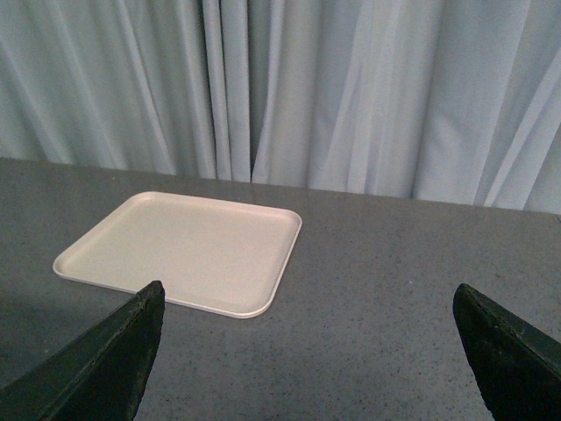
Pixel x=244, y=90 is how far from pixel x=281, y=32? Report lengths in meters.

About 0.111 meters

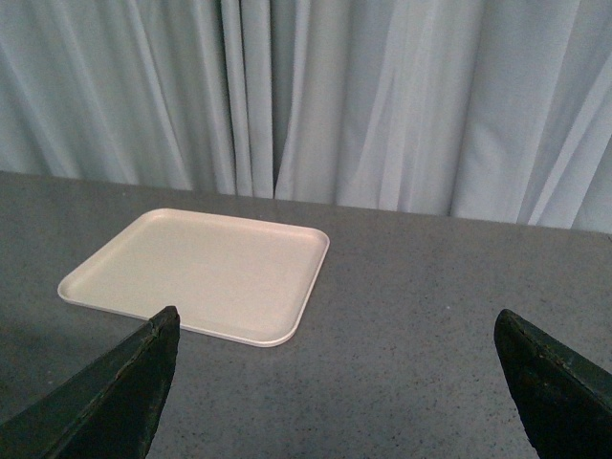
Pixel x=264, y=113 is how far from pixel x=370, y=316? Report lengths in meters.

About 0.352 meters

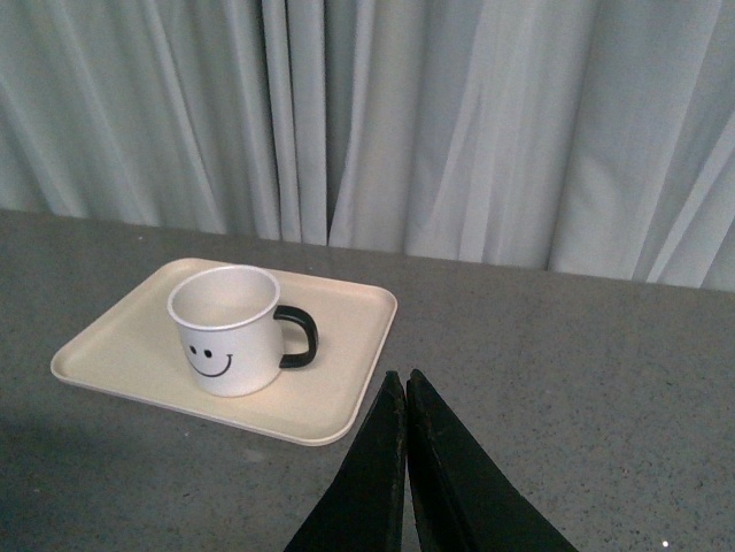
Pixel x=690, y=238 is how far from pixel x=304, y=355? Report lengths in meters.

About 0.452 meters

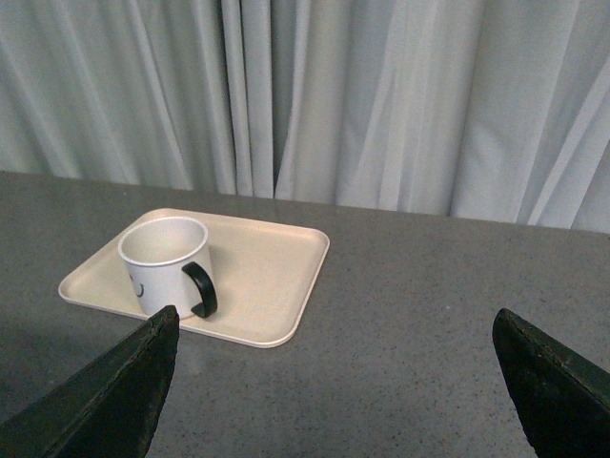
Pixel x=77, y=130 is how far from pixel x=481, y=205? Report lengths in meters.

About 0.749 meters

